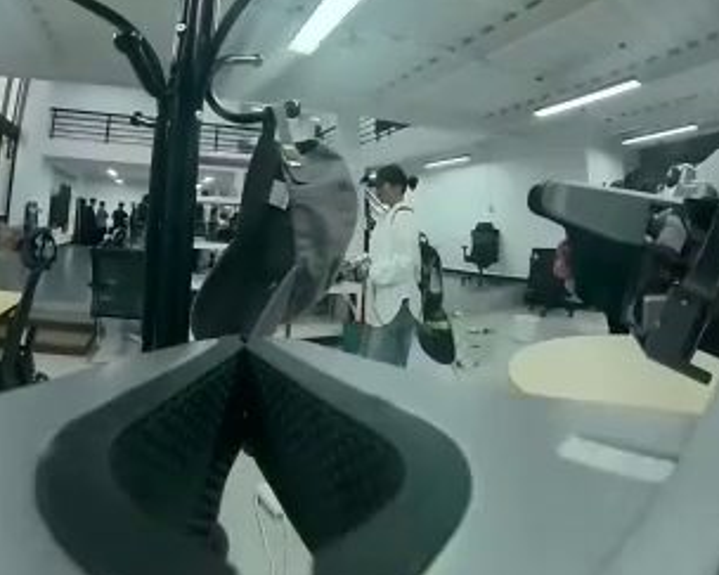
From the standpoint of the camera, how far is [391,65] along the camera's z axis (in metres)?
3.166

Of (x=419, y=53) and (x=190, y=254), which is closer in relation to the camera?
(x=190, y=254)

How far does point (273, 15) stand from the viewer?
1882 millimetres

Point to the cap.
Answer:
[292,242]

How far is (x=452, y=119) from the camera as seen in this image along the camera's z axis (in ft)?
14.307

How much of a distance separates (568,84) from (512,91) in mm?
688

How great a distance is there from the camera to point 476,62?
297.5 cm

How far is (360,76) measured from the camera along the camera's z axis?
3.419m

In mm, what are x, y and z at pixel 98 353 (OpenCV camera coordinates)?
(-2124, 712, 2590)

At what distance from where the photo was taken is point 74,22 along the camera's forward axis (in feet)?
5.537

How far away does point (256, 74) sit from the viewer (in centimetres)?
293.4

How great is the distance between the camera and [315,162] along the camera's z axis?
14.30 inches

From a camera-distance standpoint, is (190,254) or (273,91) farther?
(273,91)

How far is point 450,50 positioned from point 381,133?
2.144 meters

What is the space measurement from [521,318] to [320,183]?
455.7cm

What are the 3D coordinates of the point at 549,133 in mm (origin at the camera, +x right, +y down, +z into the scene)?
(2854, -1982, 4852)

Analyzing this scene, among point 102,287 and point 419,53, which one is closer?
point 102,287

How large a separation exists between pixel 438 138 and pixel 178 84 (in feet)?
16.581
